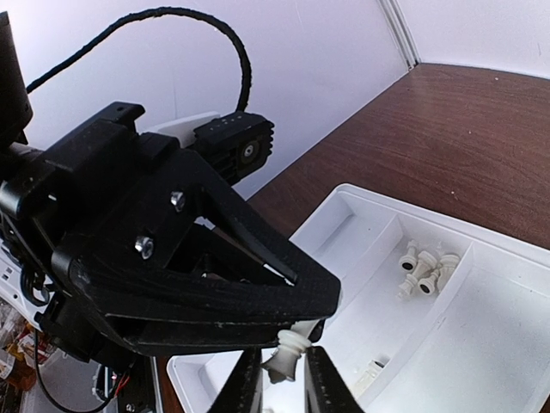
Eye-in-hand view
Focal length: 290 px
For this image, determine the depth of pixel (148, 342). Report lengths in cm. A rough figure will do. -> 9 cm.
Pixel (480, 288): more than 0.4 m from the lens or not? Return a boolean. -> False
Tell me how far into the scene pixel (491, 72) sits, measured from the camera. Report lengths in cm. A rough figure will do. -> 37 cm.
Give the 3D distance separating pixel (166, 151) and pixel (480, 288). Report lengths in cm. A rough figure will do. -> 24 cm.
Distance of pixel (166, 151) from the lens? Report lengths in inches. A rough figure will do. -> 4 in.
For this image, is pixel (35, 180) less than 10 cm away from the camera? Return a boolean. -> True
